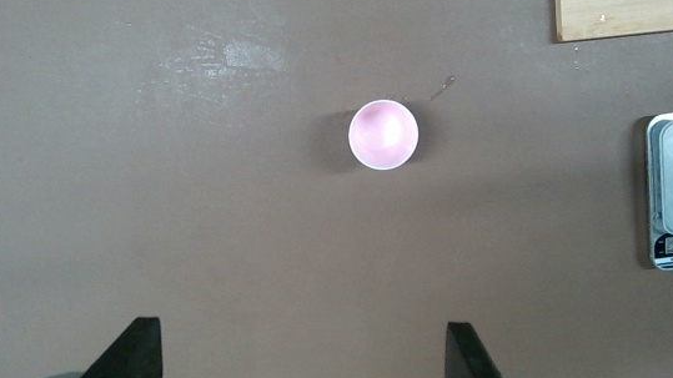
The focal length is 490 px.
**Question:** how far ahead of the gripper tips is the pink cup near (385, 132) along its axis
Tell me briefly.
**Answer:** The approach depth from the fingertips to the pink cup near (385, 132) is about 41.5 cm.

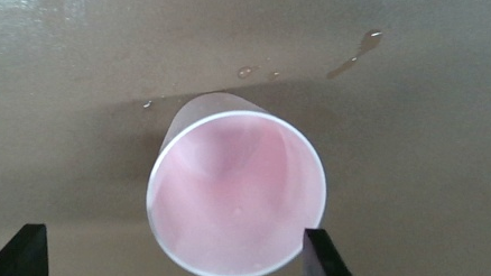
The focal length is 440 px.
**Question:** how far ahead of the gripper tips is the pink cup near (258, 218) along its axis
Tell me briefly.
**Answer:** The approach depth from the fingertips to the pink cup near (258, 218) is about 5.9 cm.

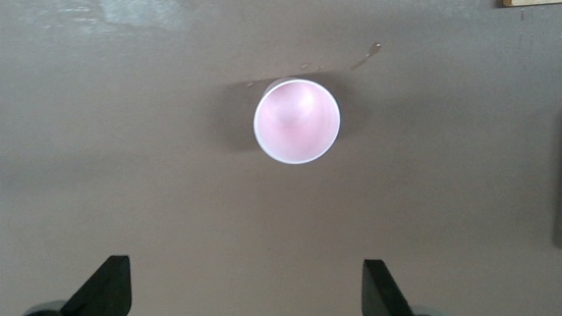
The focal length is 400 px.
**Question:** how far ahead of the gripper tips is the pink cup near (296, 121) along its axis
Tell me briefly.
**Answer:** The approach depth from the fingertips to the pink cup near (296, 121) is about 27.6 cm.

